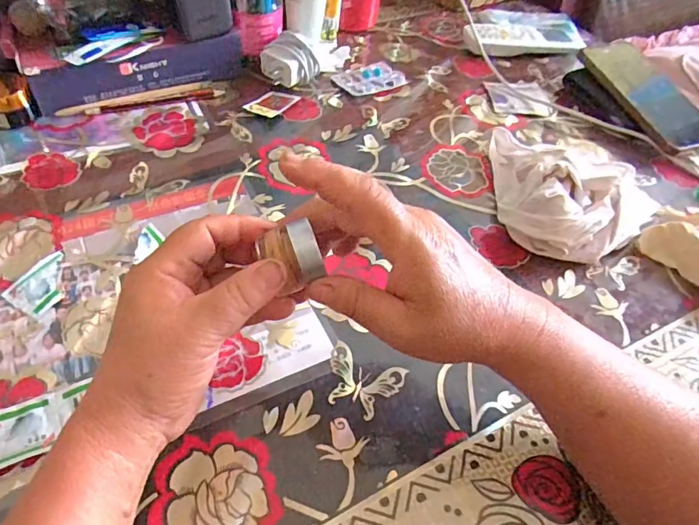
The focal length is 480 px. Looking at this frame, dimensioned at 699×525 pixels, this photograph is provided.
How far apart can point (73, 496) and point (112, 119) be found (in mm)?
382

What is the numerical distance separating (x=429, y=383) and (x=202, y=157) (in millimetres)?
292

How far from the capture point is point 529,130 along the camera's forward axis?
0.53 meters

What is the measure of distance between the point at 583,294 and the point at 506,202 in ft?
0.32

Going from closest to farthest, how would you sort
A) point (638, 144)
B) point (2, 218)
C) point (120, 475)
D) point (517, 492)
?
1. point (120, 475)
2. point (517, 492)
3. point (2, 218)
4. point (638, 144)

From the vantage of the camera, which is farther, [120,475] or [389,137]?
[389,137]

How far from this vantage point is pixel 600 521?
287mm

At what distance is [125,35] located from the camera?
459mm

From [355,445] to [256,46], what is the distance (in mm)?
431

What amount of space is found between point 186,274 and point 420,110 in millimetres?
383

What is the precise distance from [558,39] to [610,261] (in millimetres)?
376

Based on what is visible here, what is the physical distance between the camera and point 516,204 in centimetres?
40.6

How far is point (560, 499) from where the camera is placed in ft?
0.95

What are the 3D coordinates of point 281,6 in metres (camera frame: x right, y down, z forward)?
(-0.076, -0.282, 0.528)

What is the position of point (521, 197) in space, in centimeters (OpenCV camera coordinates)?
(14.1, -5.3, 40.5)

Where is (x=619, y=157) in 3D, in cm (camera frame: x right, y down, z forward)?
(27.9, -10.9, 51.9)

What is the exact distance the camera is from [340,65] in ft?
1.88

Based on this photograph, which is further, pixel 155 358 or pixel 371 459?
pixel 371 459

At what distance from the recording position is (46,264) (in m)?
0.35

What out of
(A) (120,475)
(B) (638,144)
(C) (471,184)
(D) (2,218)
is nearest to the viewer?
(A) (120,475)

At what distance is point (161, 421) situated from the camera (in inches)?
8.51

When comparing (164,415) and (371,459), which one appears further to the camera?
(371,459)

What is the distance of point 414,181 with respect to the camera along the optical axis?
46.1 centimetres
